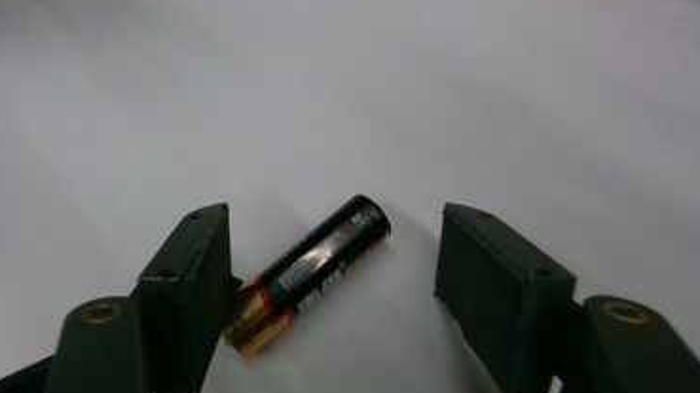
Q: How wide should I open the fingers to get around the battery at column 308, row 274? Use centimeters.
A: around 1.3 centimeters
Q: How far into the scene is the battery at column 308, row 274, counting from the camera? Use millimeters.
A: around 101 millimeters
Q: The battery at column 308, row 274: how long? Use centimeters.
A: around 5.0 centimeters
